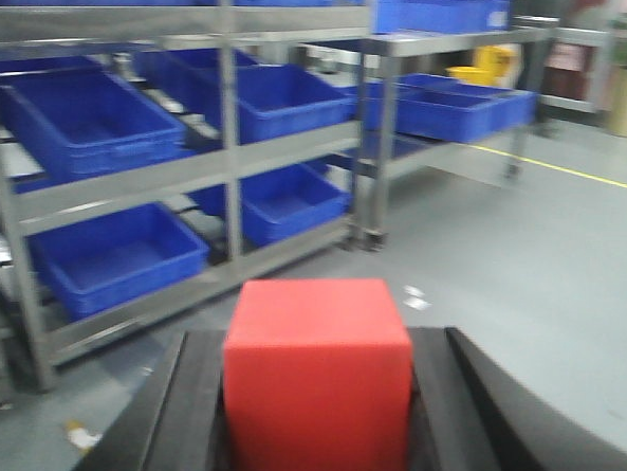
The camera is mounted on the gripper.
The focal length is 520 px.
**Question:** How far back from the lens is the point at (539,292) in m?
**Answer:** 2.02

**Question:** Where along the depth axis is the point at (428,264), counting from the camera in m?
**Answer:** 2.18

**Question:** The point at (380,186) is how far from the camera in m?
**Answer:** 2.24

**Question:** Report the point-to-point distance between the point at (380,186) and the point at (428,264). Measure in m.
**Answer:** 0.39

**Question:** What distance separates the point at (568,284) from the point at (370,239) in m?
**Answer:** 0.82

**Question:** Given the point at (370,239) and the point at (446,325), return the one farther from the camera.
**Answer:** point at (370,239)

